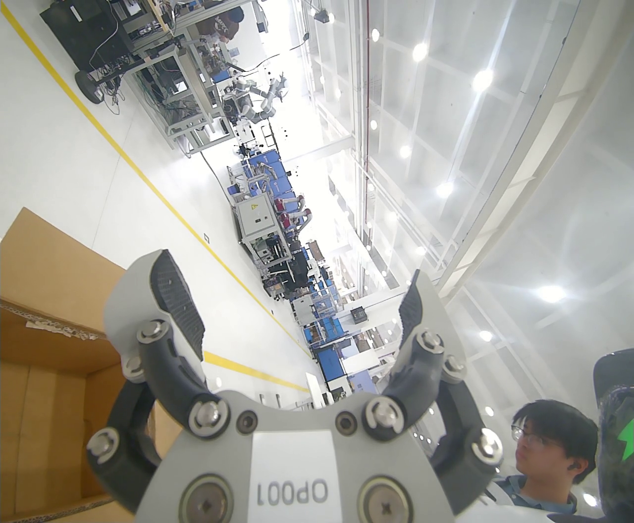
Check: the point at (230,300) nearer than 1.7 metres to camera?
no
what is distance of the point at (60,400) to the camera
0.40 metres
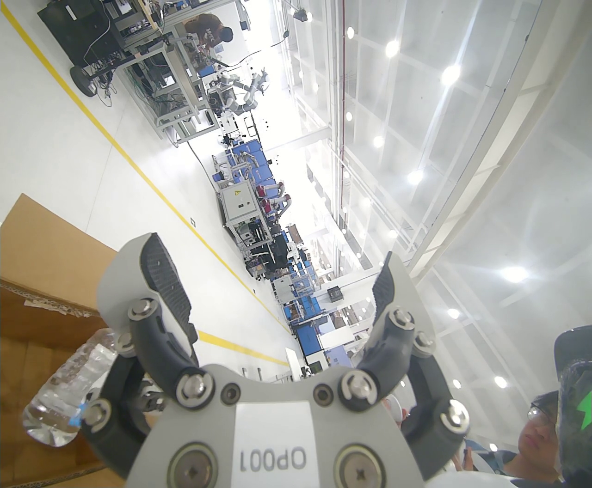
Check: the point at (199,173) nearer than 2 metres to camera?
no
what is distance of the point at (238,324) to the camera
3.51 metres
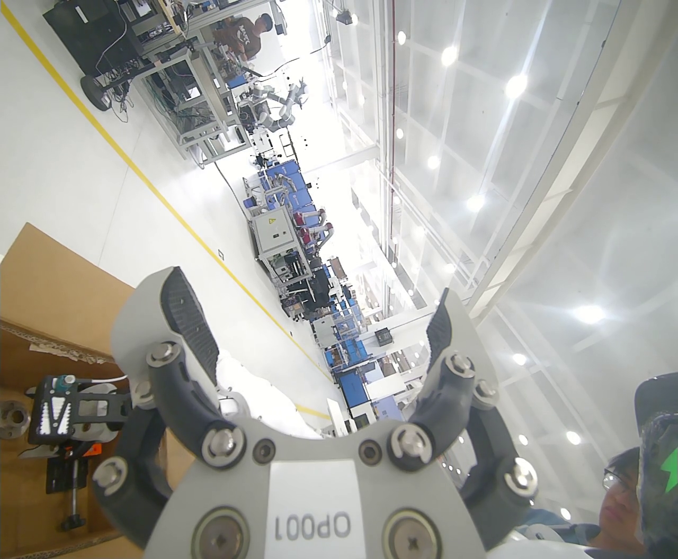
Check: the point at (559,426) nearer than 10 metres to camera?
yes
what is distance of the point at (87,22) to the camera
1.43 metres
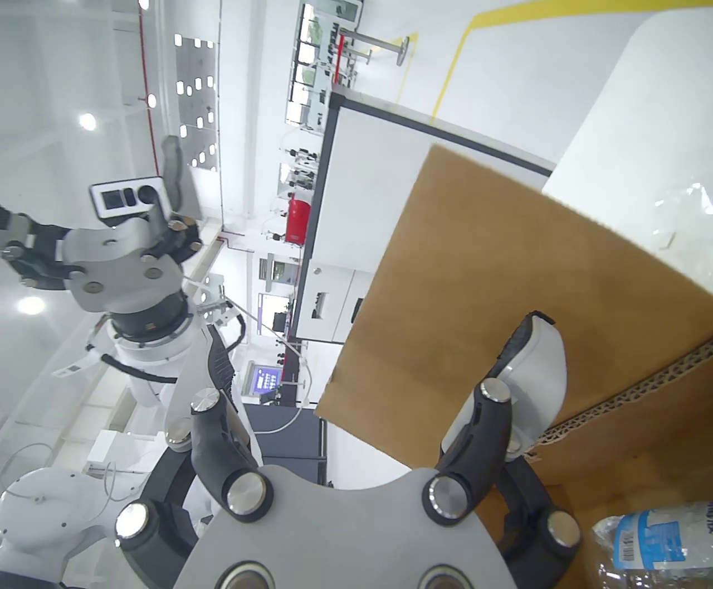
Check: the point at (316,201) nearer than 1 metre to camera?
yes
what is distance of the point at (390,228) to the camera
0.66 metres
